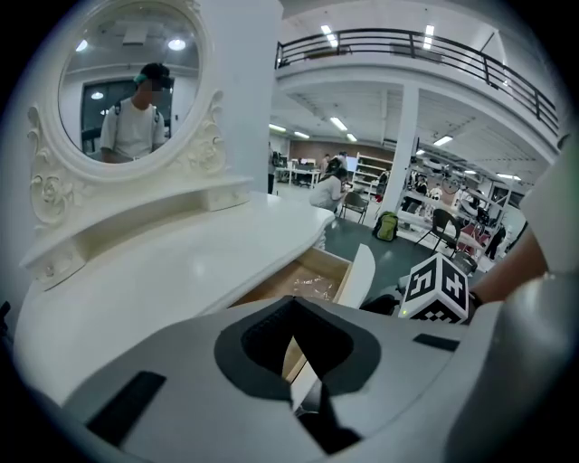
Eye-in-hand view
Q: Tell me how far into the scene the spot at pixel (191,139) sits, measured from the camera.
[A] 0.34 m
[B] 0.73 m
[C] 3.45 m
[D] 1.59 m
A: [A] 0.34 m
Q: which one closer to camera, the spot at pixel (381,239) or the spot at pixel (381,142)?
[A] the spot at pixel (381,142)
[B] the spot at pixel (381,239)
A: [B] the spot at pixel (381,239)
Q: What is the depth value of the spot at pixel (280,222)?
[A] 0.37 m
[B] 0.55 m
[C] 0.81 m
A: [A] 0.37 m
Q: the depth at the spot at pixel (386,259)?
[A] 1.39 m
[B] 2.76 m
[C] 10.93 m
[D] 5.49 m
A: [A] 1.39 m
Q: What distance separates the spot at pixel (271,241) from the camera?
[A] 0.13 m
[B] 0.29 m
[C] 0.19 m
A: [B] 0.29 m
